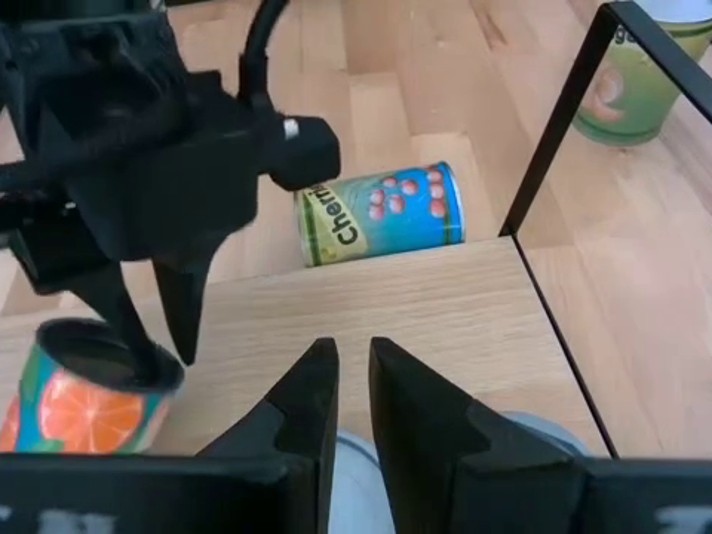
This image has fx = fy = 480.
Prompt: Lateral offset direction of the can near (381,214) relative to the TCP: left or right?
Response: right

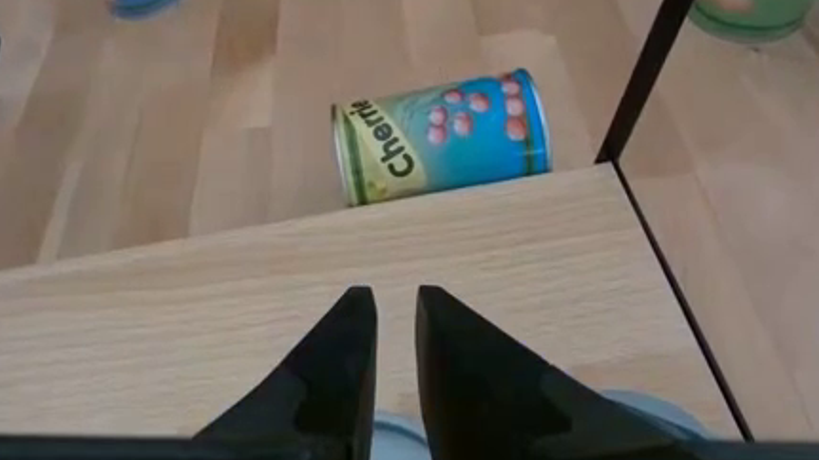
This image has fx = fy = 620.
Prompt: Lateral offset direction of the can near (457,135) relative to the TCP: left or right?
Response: right

